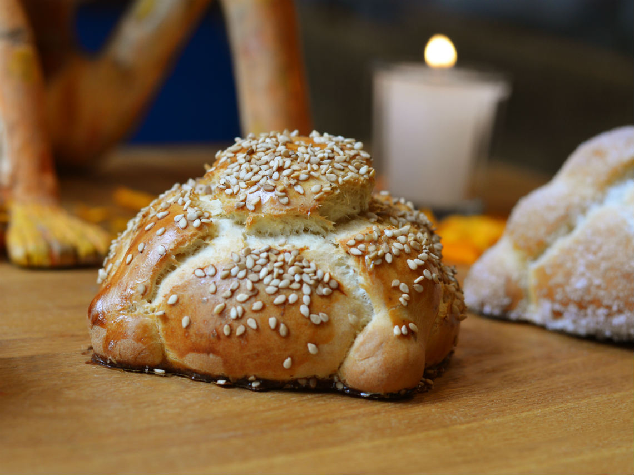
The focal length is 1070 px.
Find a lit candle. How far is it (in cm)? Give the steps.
Location: (434, 126)
Edge pixels: (429, 206), (441, 35)
Span in pixels = sqrt((441 - 429)^2 + (206 - 35)^2) = 171 px
Physical span ≈ 7.3 cm
Distance from the camera = focal length * physical span / span in pixels = 1070 * 7.3 / 171 = 45.7 cm
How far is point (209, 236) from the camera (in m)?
0.291
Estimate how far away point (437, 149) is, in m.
0.455
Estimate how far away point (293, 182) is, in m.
0.288
